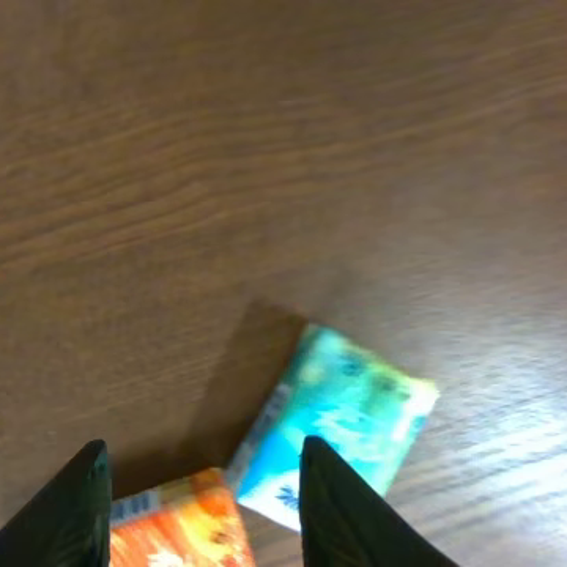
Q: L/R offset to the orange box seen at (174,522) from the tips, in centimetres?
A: 1.2cm to the left
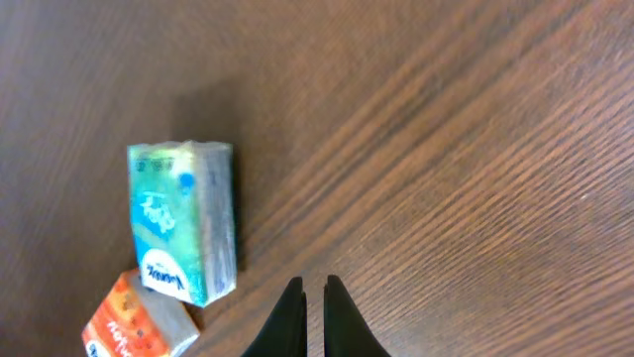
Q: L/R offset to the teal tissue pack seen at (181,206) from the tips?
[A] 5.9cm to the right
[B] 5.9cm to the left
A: [B] 5.9cm to the left
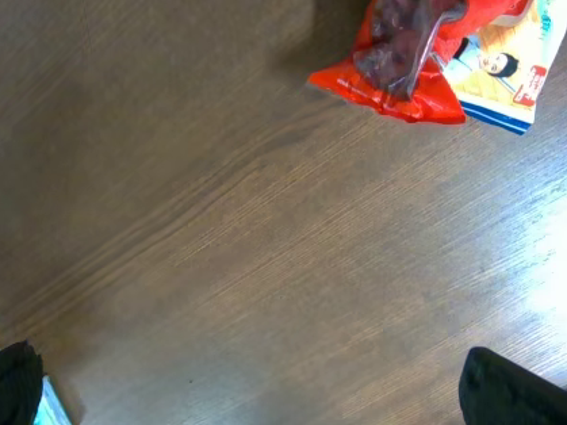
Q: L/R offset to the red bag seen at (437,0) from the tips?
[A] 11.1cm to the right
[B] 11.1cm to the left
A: [A] 11.1cm to the right
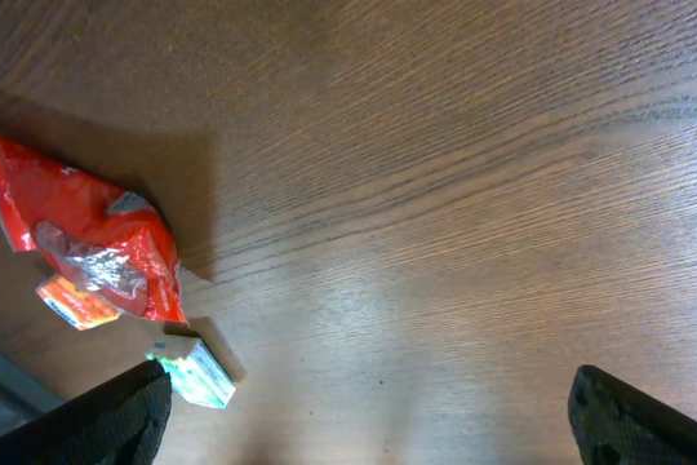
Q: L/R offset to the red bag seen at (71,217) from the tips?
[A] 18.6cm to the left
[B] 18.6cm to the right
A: [A] 18.6cm to the left
